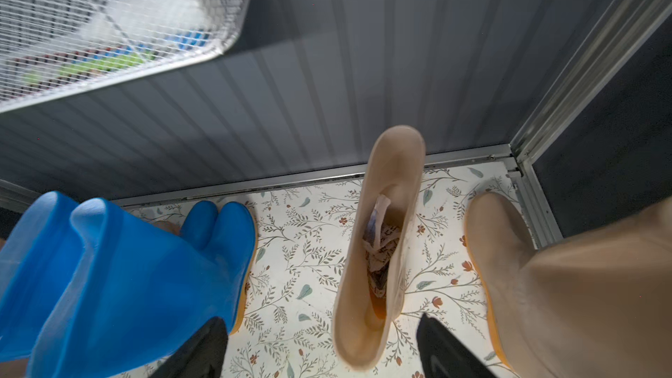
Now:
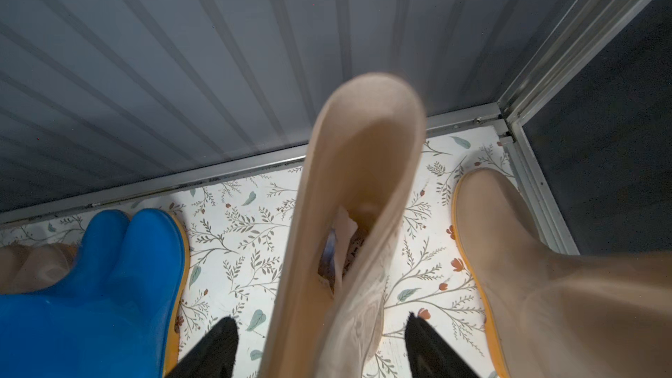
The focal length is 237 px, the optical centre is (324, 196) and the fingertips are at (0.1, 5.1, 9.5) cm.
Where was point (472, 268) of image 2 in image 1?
[478, 270]
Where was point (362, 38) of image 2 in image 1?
[401, 89]
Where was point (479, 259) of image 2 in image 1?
[484, 262]
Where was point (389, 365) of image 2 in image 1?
[406, 336]
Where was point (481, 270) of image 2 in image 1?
[486, 271]
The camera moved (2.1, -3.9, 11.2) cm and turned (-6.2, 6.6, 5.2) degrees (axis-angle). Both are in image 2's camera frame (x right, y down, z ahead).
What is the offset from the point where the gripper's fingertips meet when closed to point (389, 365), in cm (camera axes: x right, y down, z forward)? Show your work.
In image 1: (406, 336)
Lens distortion: small
Corrected for the turn = (406, 336) rotated by (6.2, -6.6, -5.2) degrees = (383, 293)
Shift in y = 293 − 365 = -72 px
Pixels from centre = 293 − 196 = 97 px
Depth = (focal length × move down − pixels from centre × move ahead) / shift = (237 × (-3.9) − 97 × 11.2) / (-72) = (-924.3 − 1086.4) / (-72) = -2010.7 / (-72) = 27.9 cm
Right of the camera ≈ 7.6 cm
Down from the camera ≈ 18.6 cm
Offset = (right, down, depth) − fingertips = (7.6, 18.6, 27.9) − (0.1, 5.1, 9.5) = (7.5, 13.5, 18.4) cm
Would closing now pinch that exact spot? no
